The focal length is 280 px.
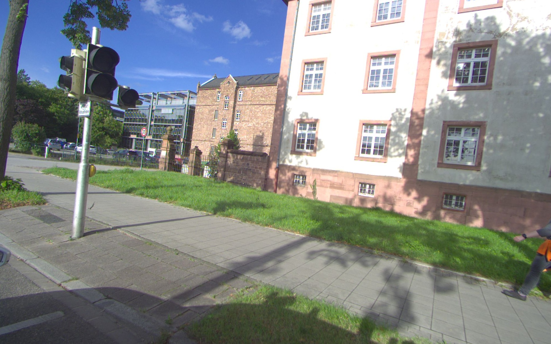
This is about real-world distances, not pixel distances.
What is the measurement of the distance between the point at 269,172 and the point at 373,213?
25.9 feet

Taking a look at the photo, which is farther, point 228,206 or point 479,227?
point 479,227

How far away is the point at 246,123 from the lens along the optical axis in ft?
186

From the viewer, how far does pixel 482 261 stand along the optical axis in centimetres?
525

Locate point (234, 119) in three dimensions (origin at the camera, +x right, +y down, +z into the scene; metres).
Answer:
(-8.68, -12.03, 58.58)

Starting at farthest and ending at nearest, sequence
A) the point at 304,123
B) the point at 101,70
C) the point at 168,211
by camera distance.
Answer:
the point at 304,123 > the point at 168,211 > the point at 101,70

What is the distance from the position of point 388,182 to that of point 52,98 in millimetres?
84973

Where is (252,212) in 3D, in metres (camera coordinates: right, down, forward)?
(-0.65, 0.85, 7.61)

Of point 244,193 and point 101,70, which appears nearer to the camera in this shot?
point 101,70

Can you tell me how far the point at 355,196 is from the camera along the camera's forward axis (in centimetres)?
1443

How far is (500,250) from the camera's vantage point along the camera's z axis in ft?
20.4

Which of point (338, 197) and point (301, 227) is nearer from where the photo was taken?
point (301, 227)

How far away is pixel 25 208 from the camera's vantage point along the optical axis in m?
5.94

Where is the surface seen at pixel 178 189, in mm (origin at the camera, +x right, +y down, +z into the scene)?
(-3669, 341, 10560)

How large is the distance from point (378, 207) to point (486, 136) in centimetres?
522

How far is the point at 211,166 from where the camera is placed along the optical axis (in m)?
20.0

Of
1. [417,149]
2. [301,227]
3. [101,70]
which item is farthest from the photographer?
[417,149]

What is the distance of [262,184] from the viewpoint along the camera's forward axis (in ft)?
56.0

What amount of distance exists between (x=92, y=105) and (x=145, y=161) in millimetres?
29653

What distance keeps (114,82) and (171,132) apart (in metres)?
18.9

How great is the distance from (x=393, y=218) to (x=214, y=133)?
56327mm

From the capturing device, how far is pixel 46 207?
249 inches

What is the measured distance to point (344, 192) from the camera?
48.4 feet
